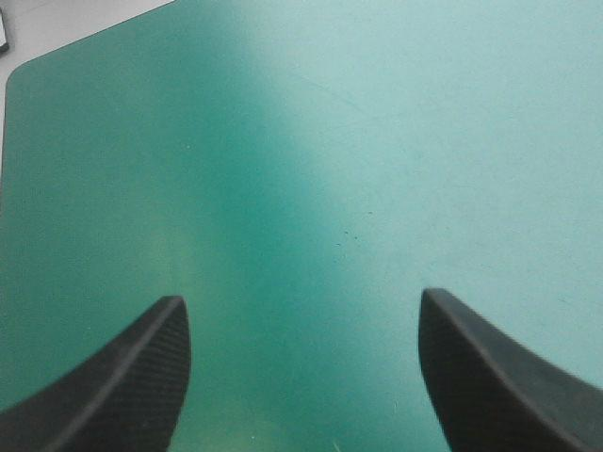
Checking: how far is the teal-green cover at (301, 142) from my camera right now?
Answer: 486 millimeters
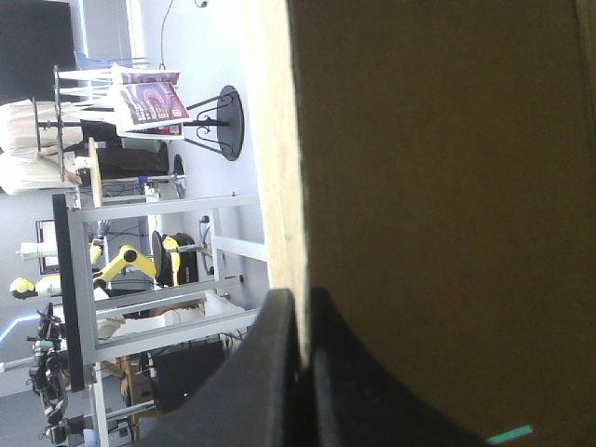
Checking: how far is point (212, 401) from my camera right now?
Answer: 71 millimeters
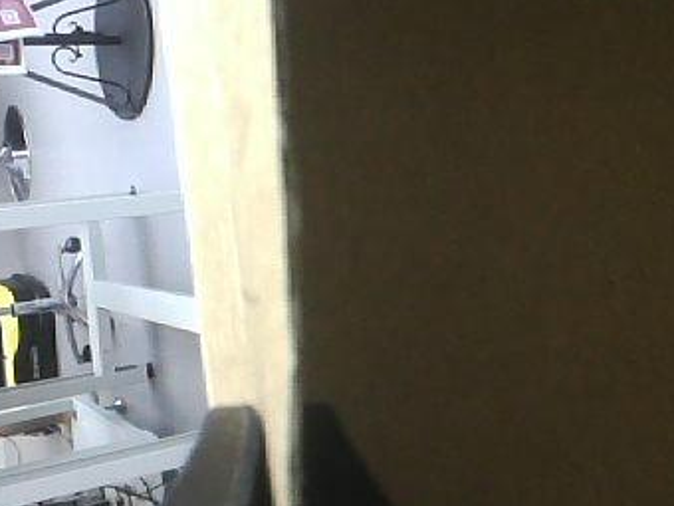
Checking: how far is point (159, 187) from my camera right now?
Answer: 2142 millimeters
